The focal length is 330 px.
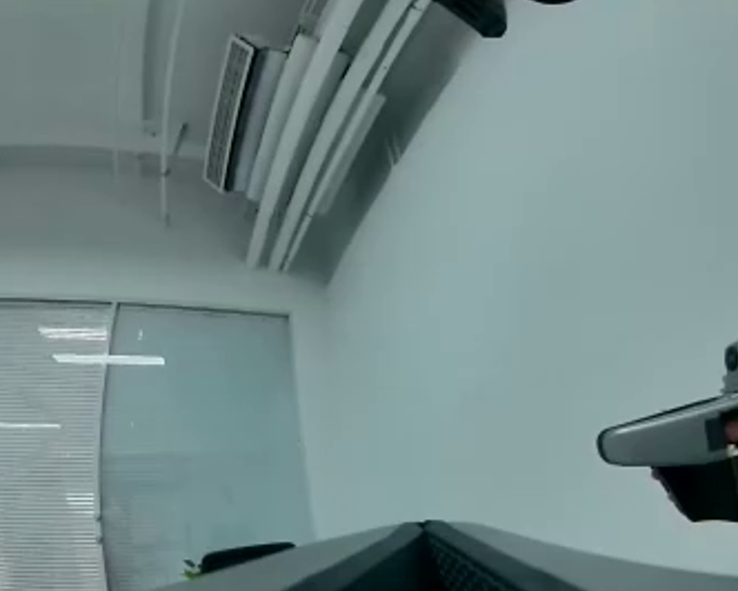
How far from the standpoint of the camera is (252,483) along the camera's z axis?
1.78 meters

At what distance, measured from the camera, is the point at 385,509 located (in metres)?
1.48

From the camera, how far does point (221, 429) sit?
189.0 cm

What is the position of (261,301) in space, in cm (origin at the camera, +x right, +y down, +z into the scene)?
(-80.0, 2.7, 248.7)

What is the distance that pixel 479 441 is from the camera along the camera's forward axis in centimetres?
107.3

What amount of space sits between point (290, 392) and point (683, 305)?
2.16 metres

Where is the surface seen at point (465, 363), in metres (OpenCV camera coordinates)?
(0.367, 0.252, 1.218)

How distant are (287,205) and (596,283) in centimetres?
200.9

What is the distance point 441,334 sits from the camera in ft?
4.51

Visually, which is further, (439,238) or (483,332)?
(439,238)

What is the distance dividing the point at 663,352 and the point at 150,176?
346.5 centimetres

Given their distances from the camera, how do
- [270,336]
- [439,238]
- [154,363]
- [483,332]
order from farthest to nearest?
[270,336] → [154,363] → [439,238] → [483,332]

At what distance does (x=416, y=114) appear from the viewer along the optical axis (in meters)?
1.95

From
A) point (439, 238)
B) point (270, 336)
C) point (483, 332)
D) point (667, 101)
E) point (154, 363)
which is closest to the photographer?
point (667, 101)

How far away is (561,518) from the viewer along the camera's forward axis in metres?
0.72

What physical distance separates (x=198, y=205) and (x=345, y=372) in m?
1.87

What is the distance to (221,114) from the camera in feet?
6.11

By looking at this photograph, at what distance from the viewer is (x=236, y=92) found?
172.4 cm

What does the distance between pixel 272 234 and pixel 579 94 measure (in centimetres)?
214.1

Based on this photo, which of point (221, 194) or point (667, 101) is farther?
point (221, 194)

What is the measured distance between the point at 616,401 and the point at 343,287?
1.92 meters

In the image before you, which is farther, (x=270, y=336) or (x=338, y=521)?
(x=270, y=336)

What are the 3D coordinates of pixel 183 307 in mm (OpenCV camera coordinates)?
(-1278, 48, 2215)
